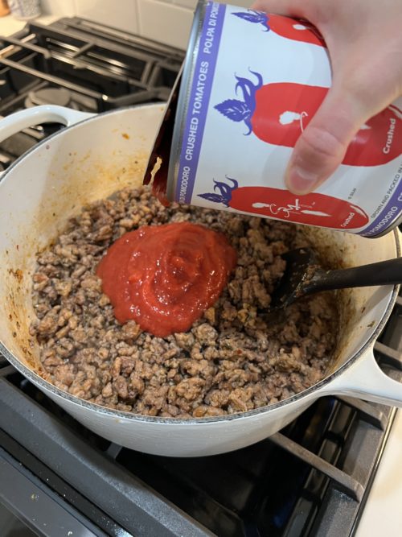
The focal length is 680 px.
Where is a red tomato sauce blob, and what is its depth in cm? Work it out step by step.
Position in the image: (166, 275)
Opposite edges: (104, 293), (235, 253)
Span in the image = sqrt((235 - 104)^2 + (293 - 253)^2) = 137 px
True span: about 10.6 cm
Distance from the camera = focal length * true span / span in the image = 680 * 10.6 / 137 = 52.6 cm
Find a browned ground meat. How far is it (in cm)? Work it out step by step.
Position in the image: (188, 358)
Opposite edges: (34, 300), (333, 344)
Span in the image = sqrt((333 - 34)^2 + (344 - 300)^2) = 302 px
True span: about 22.6 cm
Distance from the camera = focal length * true span / span in the image = 680 * 22.6 / 302 = 50.9 cm
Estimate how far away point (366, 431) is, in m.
0.456
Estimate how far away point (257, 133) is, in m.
0.394
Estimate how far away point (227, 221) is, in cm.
57.7
